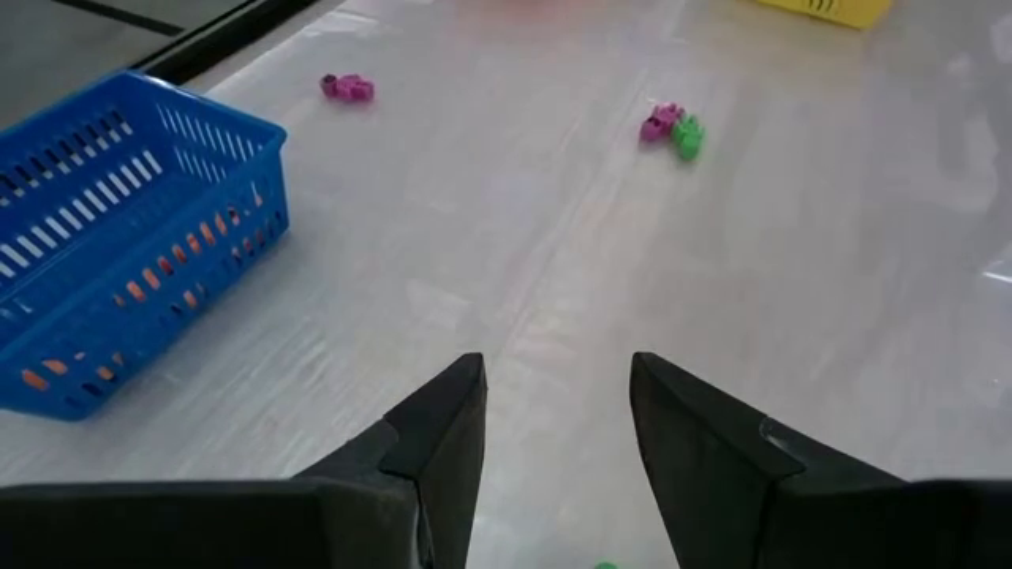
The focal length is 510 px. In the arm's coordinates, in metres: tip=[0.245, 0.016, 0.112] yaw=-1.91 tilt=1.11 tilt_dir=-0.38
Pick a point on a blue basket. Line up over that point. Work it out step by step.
Blue basket: at (146, 207)
Going straight down, the gripper lands at: (523, 532)
Gap right in the picture: about -0.189 m
Gap up in the picture: about 0.144 m
Picture right, in the arm's axes = (cos(yaw), sin(yaw)) = (cos(-1.91), sin(-1.91)) = (-0.333, -0.943)
Picture up, in the arm's axes = (-sin(yaw), cos(yaw)) = (0.943, -0.333)
Move = gap right * picture right + gap up * picture up = -0.189 * (-0.333, -0.943) + 0.144 * (0.943, -0.333) = (0.199, 0.130) m
New position = tip + move = (0.245, 0.016) + (0.199, 0.130) = (0.444, 0.146) m
Distance to move = sqrt(0.199^2 + 0.130^2) = 0.238 m
Lined up before moving (within 0.02 m)? 0.238 >= 0.02, so no
